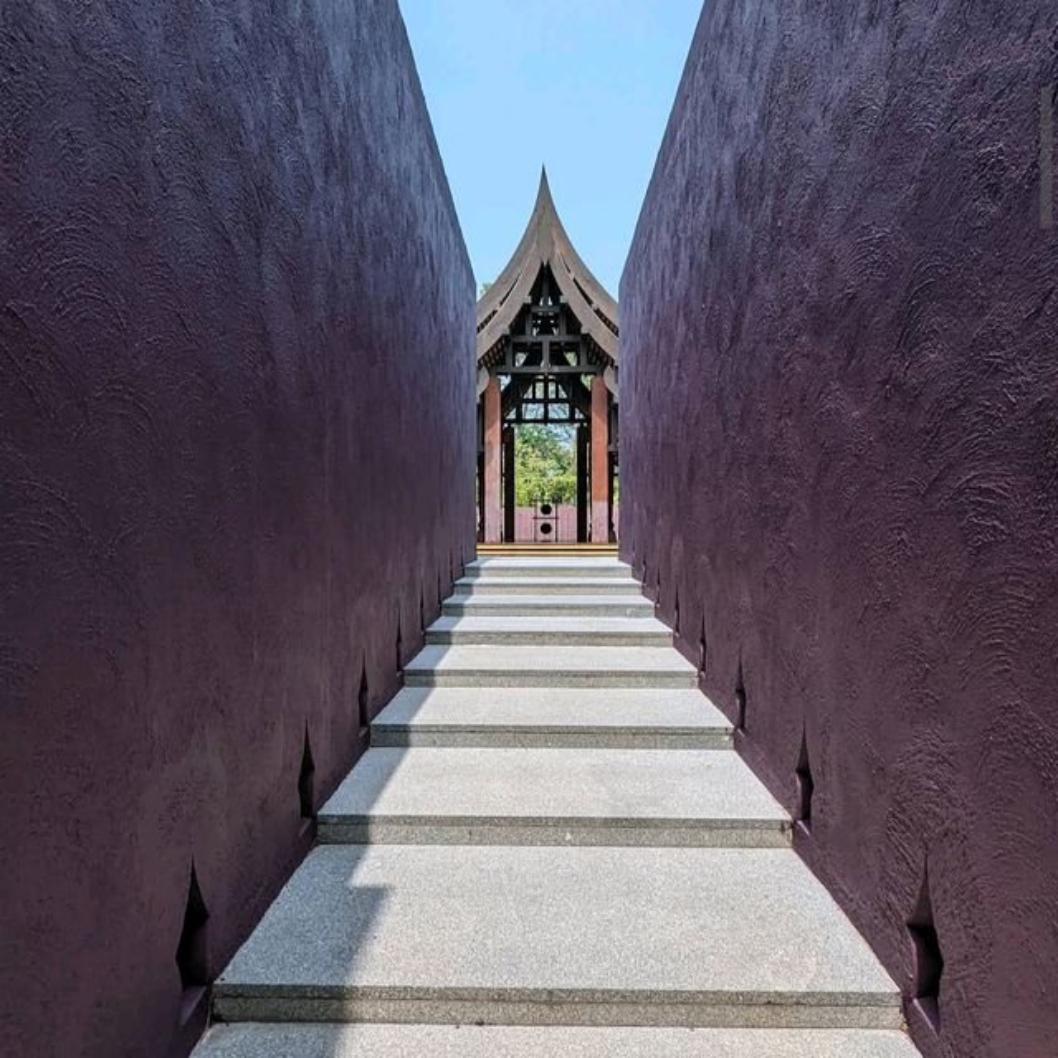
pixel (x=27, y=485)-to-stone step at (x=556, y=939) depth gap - 0.75 m
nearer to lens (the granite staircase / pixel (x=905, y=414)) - pixel (x=905, y=414)
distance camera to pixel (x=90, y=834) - 2.79 m
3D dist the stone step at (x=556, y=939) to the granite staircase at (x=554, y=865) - 0.42 m
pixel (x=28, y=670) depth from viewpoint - 2.66 m
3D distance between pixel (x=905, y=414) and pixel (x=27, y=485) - 3.09 m
